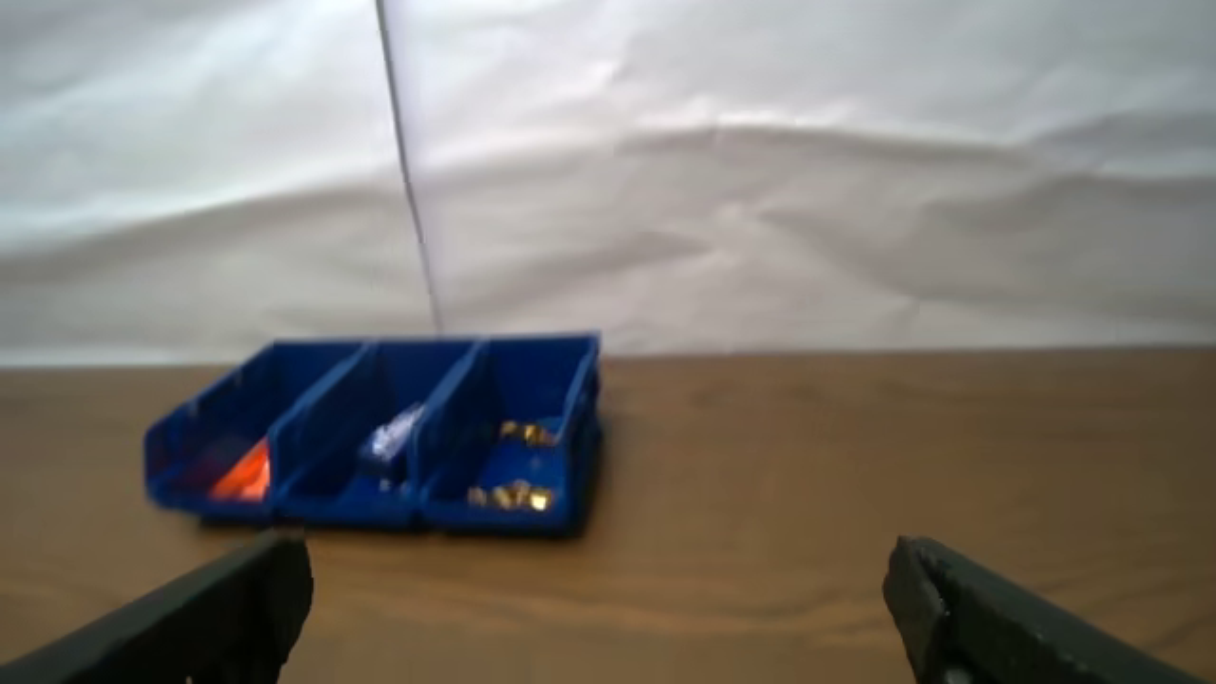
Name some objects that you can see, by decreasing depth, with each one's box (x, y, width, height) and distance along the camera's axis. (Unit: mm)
1. blue plastic storage bin: [422, 336, 178, 198]; 514 mm
2. orange plastic object: [211, 439, 59, 63]; 455 mm
3. blue plastic storage bin: [276, 340, 199, 188]; 443 mm
4. blue plastic storage bin: [144, 342, 219, 180]; 442 mm
5. brass metal fitting: [526, 486, 27, 27]; 429 mm

